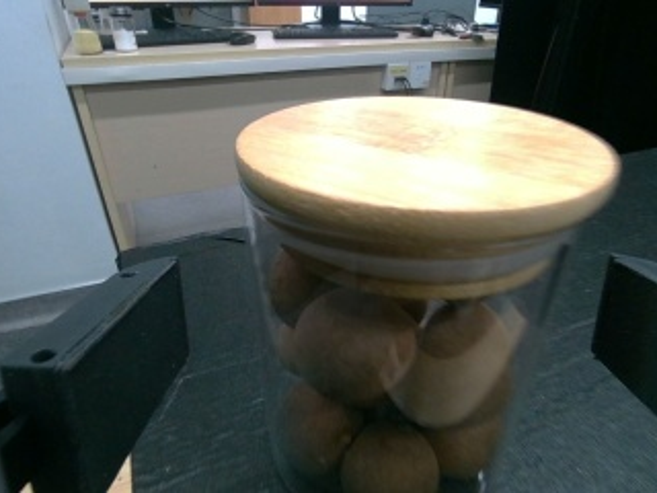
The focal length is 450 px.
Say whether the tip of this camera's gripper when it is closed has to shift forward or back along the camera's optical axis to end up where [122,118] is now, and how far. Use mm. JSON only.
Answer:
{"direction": "forward", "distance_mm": 1168}

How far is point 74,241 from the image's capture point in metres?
1.385

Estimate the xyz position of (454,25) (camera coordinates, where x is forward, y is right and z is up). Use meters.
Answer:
(1.787, 0.513, 0.896)

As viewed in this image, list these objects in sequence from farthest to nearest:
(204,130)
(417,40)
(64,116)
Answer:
(417,40) → (204,130) → (64,116)

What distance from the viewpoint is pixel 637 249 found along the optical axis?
236 mm

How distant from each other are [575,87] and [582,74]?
3.8 centimetres

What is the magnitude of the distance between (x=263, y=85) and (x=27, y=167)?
70.2cm

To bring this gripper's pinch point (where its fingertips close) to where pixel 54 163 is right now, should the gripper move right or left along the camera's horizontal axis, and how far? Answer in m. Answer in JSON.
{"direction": "left", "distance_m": 0.776}

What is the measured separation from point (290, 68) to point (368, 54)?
279mm

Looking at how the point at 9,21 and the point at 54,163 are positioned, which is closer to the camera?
the point at 9,21

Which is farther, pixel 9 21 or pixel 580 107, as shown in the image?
pixel 580 107

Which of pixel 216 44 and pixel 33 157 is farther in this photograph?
pixel 216 44

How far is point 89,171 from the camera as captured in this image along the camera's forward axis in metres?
1.304

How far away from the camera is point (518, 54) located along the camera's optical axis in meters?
1.388

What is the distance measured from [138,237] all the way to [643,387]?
168.4cm

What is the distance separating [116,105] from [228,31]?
488mm

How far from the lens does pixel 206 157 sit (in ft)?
4.661

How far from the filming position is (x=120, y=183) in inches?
53.73

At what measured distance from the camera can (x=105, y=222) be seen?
54.92 inches

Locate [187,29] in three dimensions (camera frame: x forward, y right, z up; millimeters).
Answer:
(1509, -472, 729)

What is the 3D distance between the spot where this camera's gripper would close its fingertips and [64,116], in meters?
1.363

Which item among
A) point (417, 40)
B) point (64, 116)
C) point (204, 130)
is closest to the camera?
point (64, 116)

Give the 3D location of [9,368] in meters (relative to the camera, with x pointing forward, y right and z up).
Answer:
(0.058, -0.041, -0.016)

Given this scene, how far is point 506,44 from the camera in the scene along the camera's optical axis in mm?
1382

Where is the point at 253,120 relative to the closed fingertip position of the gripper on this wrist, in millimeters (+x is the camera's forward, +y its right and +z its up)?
(1312, -250, 409)

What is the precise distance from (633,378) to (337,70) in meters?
1.509

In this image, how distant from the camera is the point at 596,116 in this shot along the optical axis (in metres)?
1.406
